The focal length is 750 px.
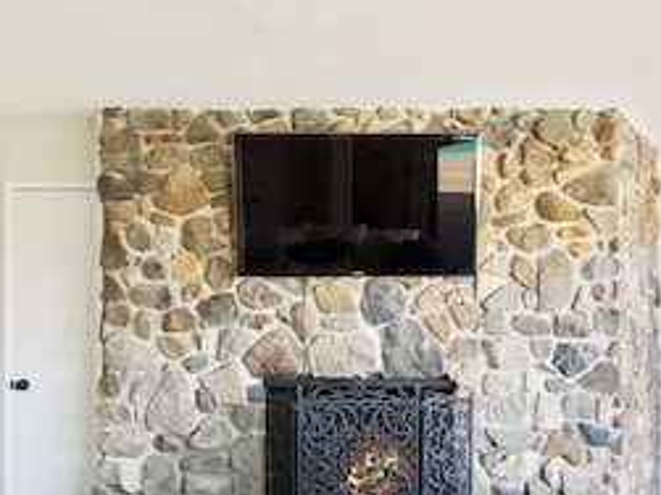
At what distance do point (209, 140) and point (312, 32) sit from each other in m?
1.12

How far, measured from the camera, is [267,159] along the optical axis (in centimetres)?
378

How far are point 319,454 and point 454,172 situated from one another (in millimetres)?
1523

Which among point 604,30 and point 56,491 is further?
point 56,491

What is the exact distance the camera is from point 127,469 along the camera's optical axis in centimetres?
380

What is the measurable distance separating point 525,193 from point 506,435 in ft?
4.03

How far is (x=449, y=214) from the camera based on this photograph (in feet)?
12.2

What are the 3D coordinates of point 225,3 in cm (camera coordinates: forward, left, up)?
(276, 36, 86)

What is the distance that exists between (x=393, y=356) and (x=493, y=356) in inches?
19.9

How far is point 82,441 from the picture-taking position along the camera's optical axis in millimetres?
3994

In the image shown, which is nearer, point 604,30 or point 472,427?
point 604,30

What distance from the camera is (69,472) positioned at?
4.00 meters

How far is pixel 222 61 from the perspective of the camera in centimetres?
330

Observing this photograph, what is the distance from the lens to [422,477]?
350cm

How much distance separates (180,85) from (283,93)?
477 mm

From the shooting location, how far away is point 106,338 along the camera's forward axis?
3.89 m

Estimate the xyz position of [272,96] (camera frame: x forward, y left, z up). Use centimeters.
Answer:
(371, 27, 72)

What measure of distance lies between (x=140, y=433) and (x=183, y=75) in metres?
1.78

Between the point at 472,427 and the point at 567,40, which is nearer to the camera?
the point at 567,40

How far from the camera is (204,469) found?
12.3ft

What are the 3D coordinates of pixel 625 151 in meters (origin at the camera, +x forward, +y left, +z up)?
(3.82, -1.54, 0.49)
